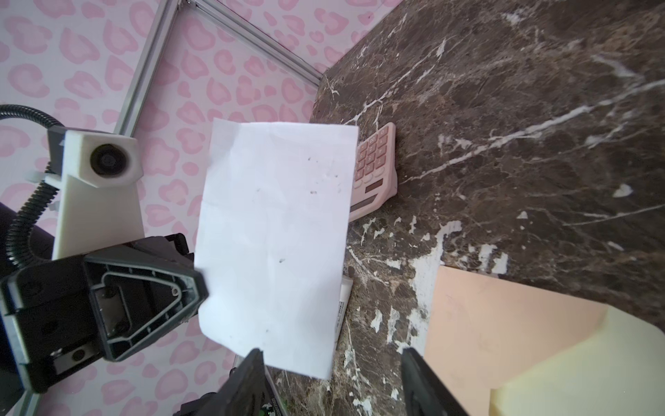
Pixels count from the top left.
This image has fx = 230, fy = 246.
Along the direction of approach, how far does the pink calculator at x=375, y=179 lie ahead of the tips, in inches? About 9.2 in.
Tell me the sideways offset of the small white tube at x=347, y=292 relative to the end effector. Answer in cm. 2.6 cm to the right.
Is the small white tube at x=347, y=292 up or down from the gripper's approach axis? Down.
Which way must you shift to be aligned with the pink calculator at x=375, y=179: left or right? Right.
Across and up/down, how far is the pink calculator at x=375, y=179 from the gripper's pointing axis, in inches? 2.5 in to the right / 0.8 in down.
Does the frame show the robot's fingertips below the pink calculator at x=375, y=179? Yes.
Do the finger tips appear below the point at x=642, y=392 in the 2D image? No.
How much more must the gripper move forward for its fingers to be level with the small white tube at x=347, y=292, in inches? About 7.0 in.
